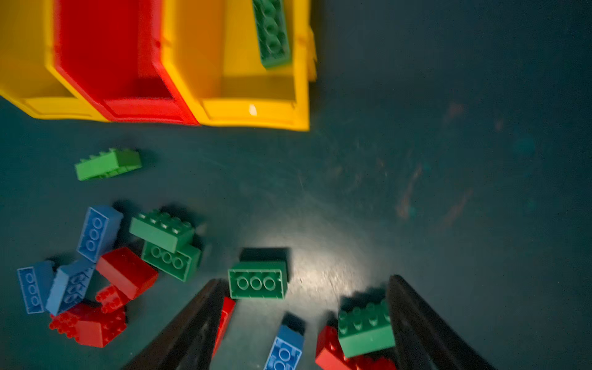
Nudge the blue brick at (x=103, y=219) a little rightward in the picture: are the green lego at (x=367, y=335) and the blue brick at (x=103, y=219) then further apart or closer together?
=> Closer together.
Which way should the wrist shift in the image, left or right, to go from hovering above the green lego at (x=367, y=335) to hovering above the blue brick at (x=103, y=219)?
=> Left.
